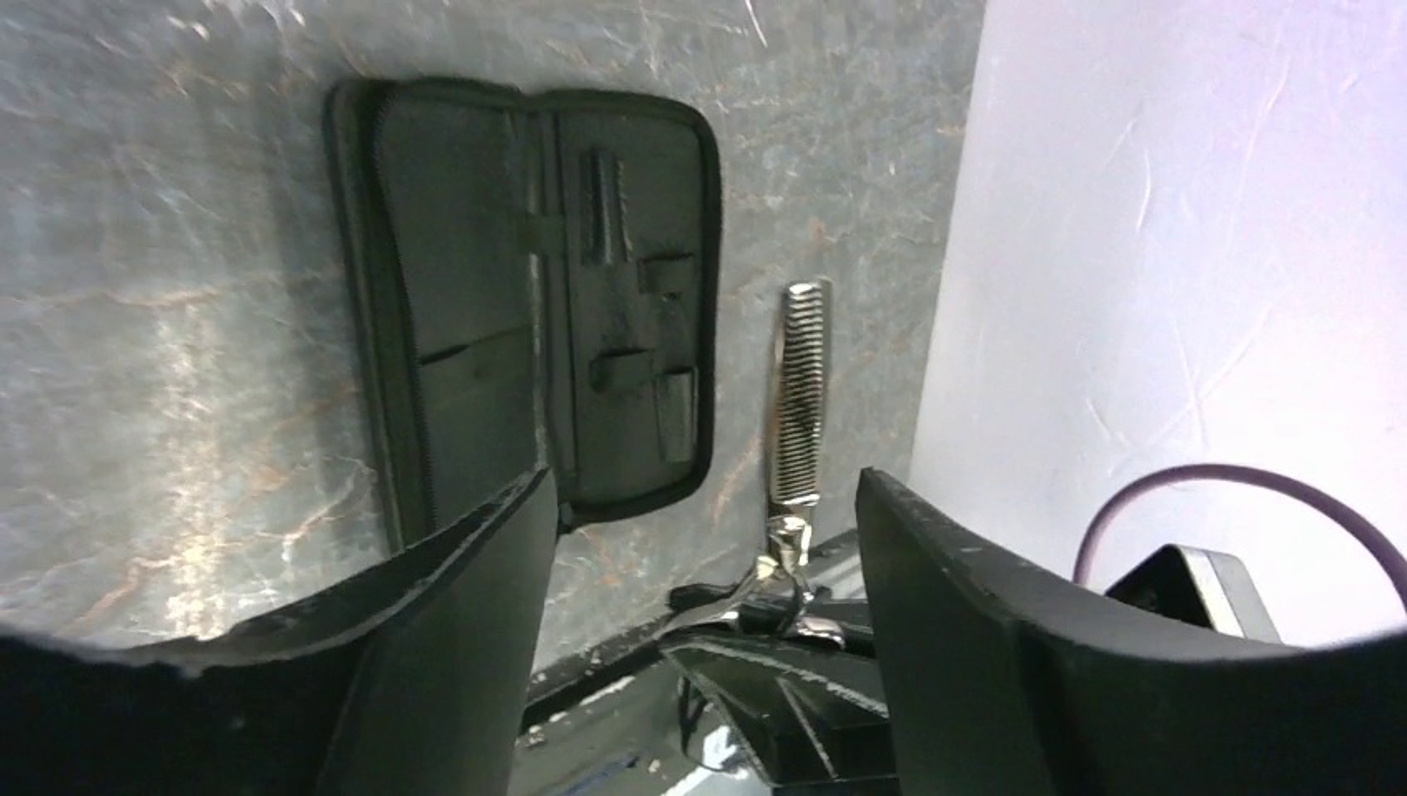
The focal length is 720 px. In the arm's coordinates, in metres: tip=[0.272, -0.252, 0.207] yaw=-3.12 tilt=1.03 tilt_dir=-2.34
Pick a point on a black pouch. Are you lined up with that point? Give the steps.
Black pouch: at (530, 206)
Going straight down, the gripper lands at: (311, 374)
Offset right in the image ~ 0.094 m
Offset up in the image ~ 0.064 m
Image right, in the arm's axes = (cos(yaw), sin(yaw)) = (cos(-3.12), sin(-3.12)) = (-1.000, -0.022)
Image up, in the arm's axes = (-sin(yaw), cos(yaw)) = (0.022, -1.000)
Move = offset right * image right + offset up * image up = 0.094 * (-1.000, -0.022) + 0.064 * (0.022, -1.000) = (-0.093, -0.066) m
New position = tip + move = (0.272, -0.252) + (-0.093, -0.066) = (0.179, -0.318) m
Length of the move = sqrt((-0.093)**2 + (-0.066)**2) = 0.114 m
Lined up (within 0.02 m)? 0.114 >= 0.02, so no
